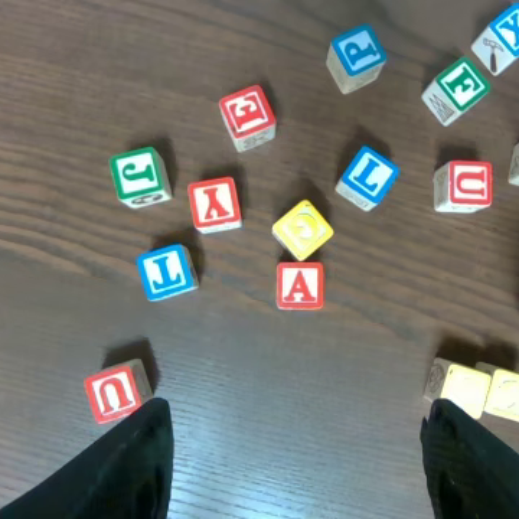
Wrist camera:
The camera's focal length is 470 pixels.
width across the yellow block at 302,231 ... 3 cm
